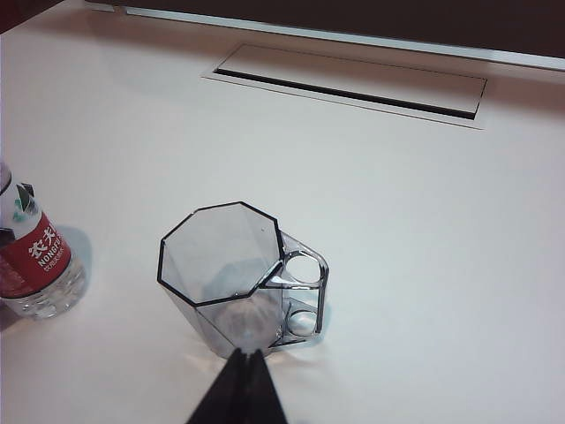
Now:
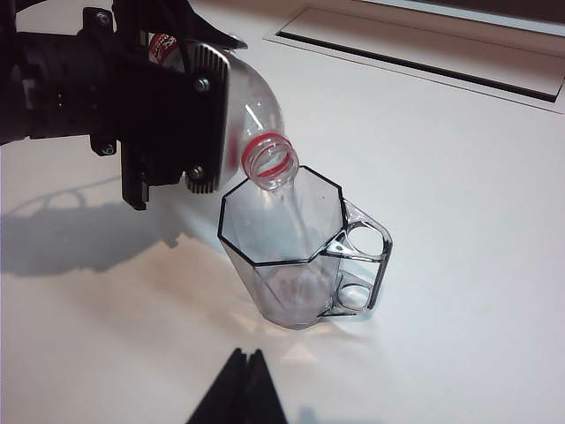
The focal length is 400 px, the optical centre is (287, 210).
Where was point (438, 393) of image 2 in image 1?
[389, 408]
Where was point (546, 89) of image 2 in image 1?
[465, 108]
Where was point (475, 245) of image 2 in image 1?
[412, 259]
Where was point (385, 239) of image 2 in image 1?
[321, 266]
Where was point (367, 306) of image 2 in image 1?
[315, 331]
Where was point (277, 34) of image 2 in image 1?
[215, 71]
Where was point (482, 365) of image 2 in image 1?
[427, 375]
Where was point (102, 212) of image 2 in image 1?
hidden
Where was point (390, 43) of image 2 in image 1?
[322, 74]
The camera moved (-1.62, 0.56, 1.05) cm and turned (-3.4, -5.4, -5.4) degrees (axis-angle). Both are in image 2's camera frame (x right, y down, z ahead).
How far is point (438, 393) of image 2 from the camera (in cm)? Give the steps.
In image 1: (389, 408)
Lens distortion: small
Without the rotation = (389, 408) rotated by (3.4, 5.4, 5.4) degrees = (408, 394)
Disparity in x = 408 - 438 = -30 px
Pixels from centre = 408 - 287 = 121 px
Depth = (focal length * move right - pixels from centre * move ahead) / disparity = (400 * (-1.62) - 121 * 1.05) / (-30) = (-648 - 127.05) / (-30) = -775.05 / (-30) = 25.8 cm
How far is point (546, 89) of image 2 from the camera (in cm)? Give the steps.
In image 1: (465, 108)
Lens distortion: small
Without the rotation = (465, 108) rotated by (3.4, 5.4, 5.4) degrees = (526, 97)
Disparity in x = 526 - 546 = -20 px
Pixels from centre = 526 - 287 = 239 px
Depth = (focal length * move right - pixels from centre * move ahead) / disparity = (400 * (-1.62) - 239 * 1.05) / (-20) = (-648 - 250.95) / (-20) = -898.95 / (-20) = 44.9 cm
